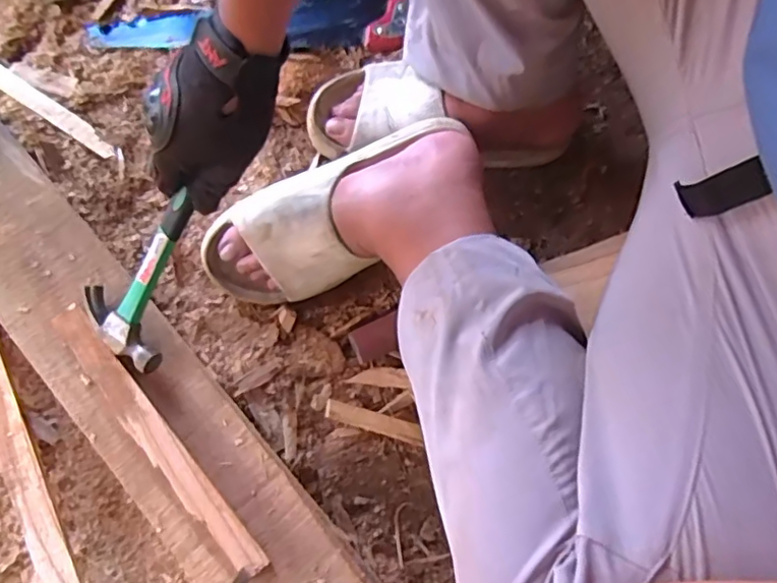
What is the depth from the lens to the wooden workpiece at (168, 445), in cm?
54.0
